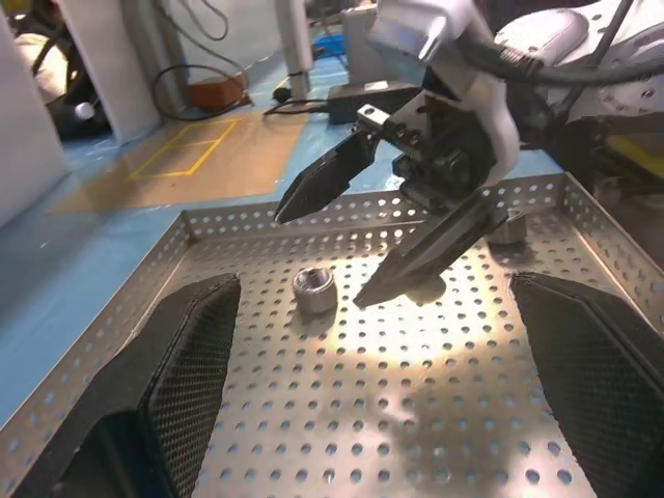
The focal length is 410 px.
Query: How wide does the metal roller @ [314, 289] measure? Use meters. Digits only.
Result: 0.032
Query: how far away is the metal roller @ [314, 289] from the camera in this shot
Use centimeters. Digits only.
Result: 31.5
